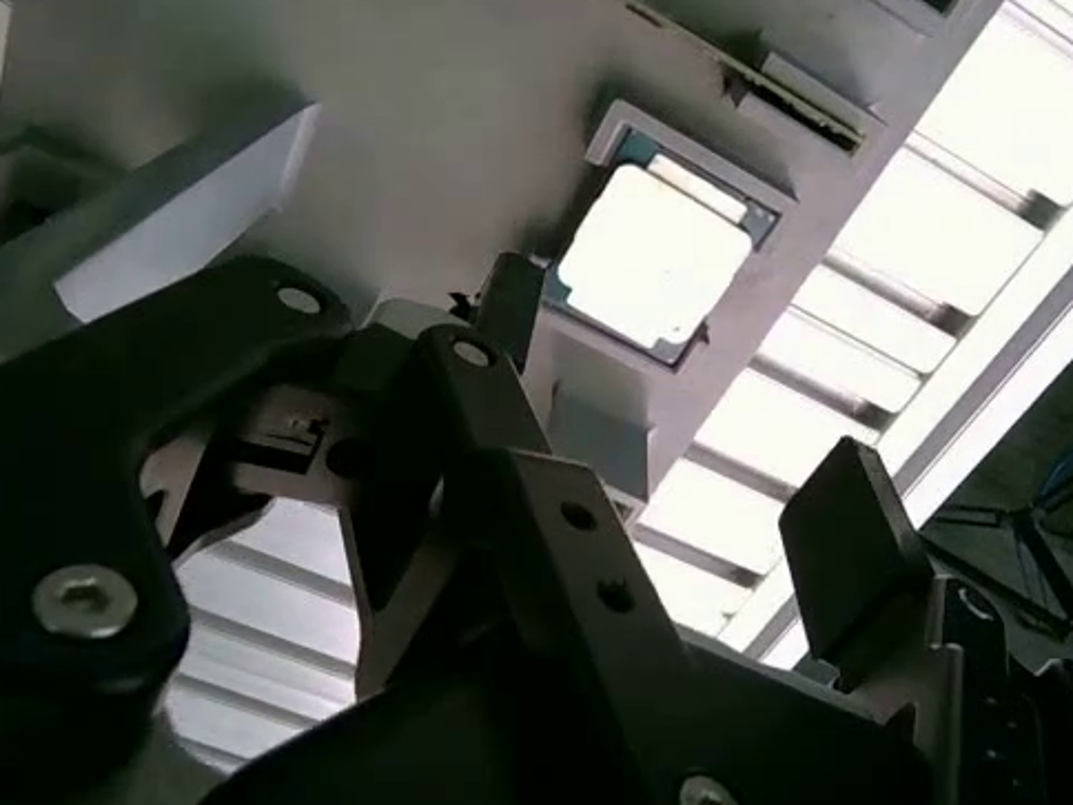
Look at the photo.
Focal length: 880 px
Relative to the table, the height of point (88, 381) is 0.176 m.
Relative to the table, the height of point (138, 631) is 0.202 m.
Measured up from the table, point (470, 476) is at 0.170 m.
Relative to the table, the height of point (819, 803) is 0.200 m.
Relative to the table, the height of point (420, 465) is 0.160 m.
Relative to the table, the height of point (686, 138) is 0.015 m.
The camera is 0.245 m above the table.
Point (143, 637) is 0.202 m above the table.
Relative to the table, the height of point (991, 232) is 0.000 m.
